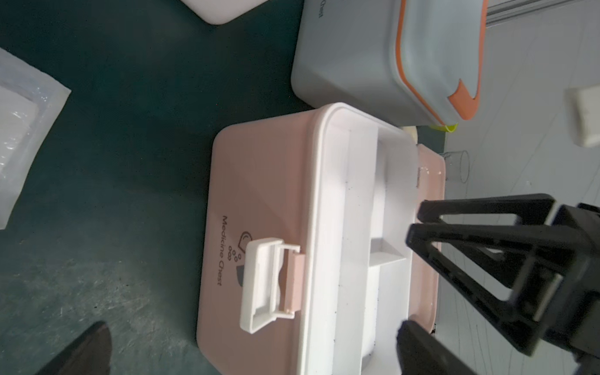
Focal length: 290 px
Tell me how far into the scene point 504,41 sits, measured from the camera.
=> About 77.7 cm.
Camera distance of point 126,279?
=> 21.2 cm or so.
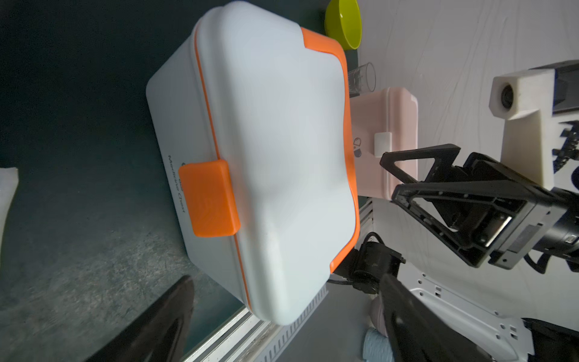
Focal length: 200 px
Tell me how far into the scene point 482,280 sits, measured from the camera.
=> About 54.5 cm.
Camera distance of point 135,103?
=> 19.9 cm or so.
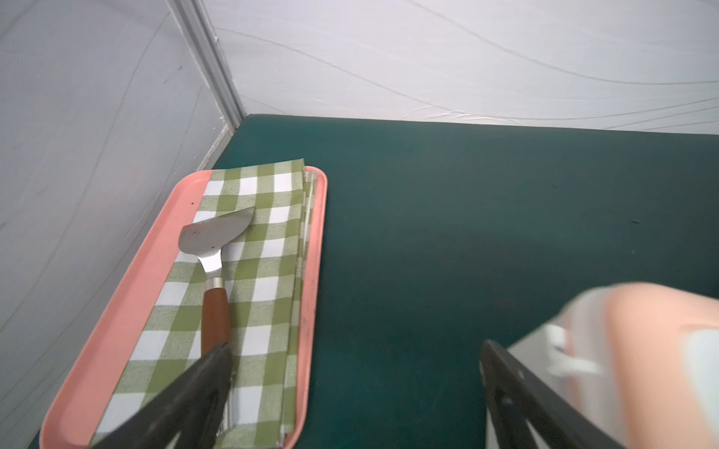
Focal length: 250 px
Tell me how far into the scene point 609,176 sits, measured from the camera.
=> About 33.6 cm.
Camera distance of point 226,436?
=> 19.3 cm or so.
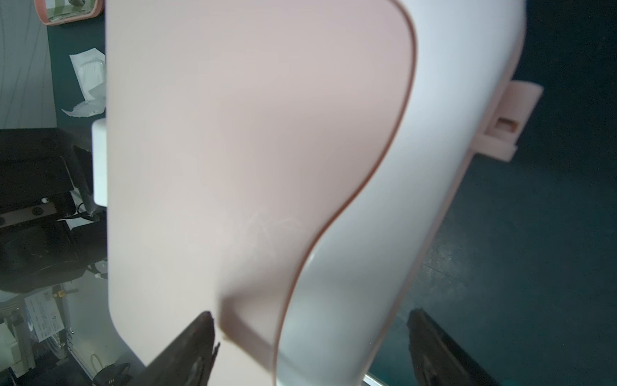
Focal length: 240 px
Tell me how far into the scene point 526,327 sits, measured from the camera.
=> About 18.5 cm.
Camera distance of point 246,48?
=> 7.2 cm or so.
